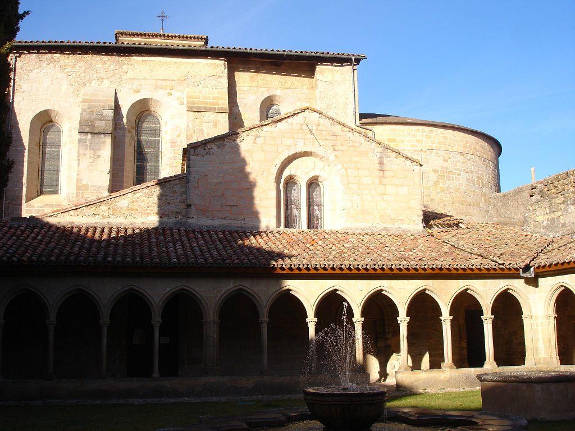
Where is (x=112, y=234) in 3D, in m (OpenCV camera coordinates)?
(-4.36, 0.47, 15.89)

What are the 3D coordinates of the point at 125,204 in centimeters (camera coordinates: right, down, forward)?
(-429, -29, 1688)

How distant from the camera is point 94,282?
46.8 feet

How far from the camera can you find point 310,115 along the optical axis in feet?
60.6

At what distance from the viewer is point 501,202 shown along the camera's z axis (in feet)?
78.0

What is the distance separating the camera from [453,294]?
1583 cm

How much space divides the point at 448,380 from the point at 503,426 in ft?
23.2

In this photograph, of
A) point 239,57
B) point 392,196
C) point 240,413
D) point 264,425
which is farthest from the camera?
point 239,57

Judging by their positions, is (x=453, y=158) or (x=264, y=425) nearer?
(x=264, y=425)

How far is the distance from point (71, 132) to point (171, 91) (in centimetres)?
357

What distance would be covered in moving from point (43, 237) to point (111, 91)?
7.36 meters

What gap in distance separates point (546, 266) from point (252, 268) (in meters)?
6.98

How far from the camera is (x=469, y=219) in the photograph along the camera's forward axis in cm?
2408

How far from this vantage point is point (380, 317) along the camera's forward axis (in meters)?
17.8

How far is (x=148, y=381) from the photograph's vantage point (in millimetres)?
13852

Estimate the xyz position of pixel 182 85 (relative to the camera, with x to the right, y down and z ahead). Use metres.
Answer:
(-3.54, -4.39, 21.55)

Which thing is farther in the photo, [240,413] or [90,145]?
[90,145]

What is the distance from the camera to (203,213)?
56.2 ft

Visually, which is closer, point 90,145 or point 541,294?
point 541,294

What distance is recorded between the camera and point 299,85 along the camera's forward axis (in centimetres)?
2273

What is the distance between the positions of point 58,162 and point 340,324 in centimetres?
1074

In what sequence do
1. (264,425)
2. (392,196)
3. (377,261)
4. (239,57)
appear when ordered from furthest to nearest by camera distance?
(239,57) > (392,196) > (377,261) > (264,425)

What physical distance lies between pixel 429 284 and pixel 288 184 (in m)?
5.08
